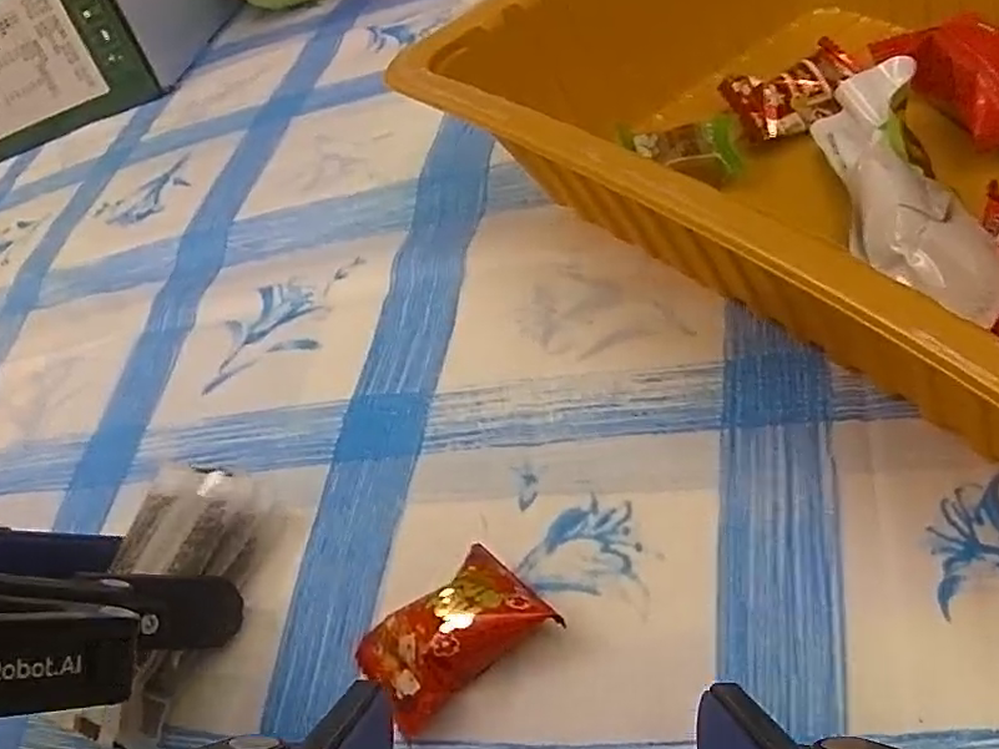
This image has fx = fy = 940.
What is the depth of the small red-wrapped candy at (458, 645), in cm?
21.5
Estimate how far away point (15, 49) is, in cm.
48.8
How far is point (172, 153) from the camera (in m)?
0.451
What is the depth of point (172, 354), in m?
0.341
